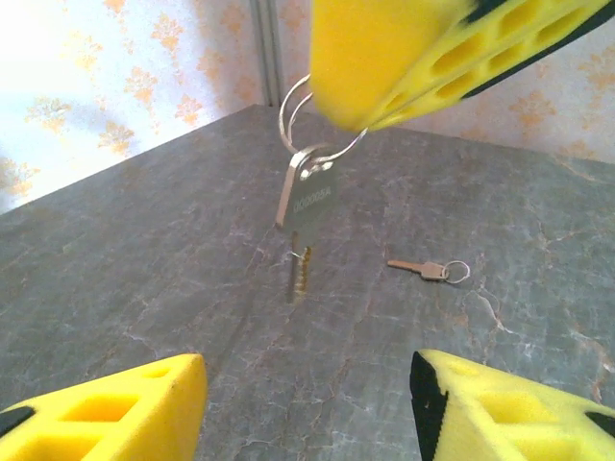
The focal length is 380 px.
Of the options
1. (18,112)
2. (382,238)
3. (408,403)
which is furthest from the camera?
(18,112)

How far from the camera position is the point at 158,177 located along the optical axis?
53.3 cm

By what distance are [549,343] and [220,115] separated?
642 millimetres

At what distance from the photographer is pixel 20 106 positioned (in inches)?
18.41

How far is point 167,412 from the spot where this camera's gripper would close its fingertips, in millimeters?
34

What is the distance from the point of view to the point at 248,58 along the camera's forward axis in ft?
2.427

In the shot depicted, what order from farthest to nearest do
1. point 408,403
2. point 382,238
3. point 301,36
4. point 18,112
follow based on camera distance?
point 301,36, point 18,112, point 382,238, point 408,403

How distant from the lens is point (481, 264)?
13.20 inches

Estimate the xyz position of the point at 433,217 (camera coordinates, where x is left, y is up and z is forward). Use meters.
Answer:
(-0.139, 0.015, 0.400)

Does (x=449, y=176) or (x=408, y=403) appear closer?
(x=408, y=403)

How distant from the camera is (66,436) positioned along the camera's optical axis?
6.0 cm

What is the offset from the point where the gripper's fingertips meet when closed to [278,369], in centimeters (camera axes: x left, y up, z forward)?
(1.8, -6.2, 17.2)

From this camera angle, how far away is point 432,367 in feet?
0.258

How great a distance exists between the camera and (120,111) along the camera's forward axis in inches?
22.39

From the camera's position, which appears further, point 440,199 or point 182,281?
point 440,199

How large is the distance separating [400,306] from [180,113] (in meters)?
0.526

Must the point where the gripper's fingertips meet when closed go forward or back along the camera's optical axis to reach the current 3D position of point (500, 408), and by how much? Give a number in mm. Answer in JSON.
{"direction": "back", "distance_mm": 23}

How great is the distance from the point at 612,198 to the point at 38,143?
0.693 m

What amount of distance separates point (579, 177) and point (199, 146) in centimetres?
53.0

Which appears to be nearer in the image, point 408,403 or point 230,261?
point 408,403

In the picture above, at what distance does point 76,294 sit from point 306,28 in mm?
592

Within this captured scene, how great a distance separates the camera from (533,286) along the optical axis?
30.9 cm

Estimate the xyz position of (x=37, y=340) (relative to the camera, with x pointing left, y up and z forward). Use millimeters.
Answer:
(214, -88, 302)

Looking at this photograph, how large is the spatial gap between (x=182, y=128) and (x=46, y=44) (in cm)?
22.8

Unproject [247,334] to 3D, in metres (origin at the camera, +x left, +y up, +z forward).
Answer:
(0.043, -0.080, 0.292)

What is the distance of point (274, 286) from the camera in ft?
1.091

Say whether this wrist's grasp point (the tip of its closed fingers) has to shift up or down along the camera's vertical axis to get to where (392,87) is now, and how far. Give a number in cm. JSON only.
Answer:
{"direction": "up", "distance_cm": 6.3}
